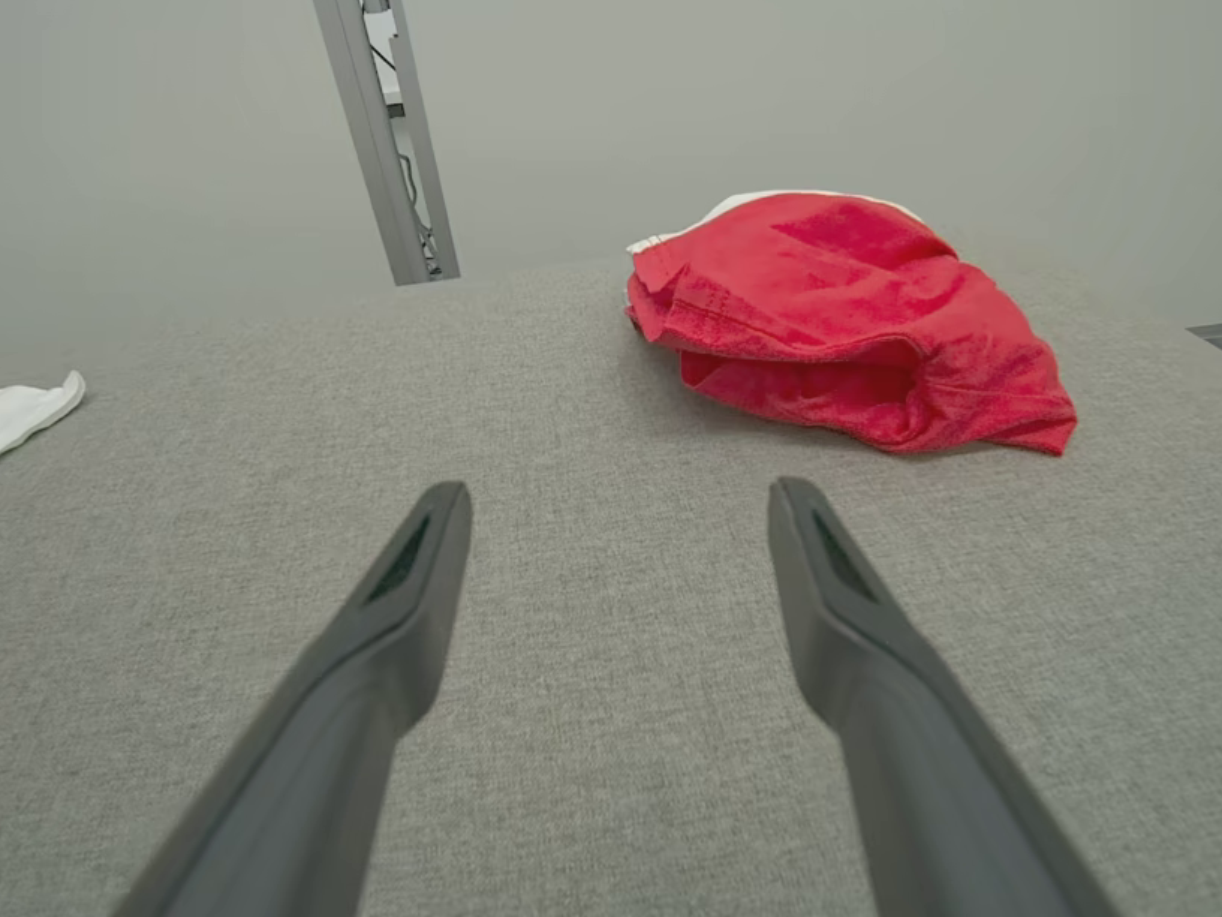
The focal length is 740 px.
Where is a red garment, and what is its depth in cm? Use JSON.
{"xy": [839, 330], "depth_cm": 27.1}
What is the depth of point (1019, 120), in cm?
73.6
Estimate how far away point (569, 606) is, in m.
0.217
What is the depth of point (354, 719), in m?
0.070
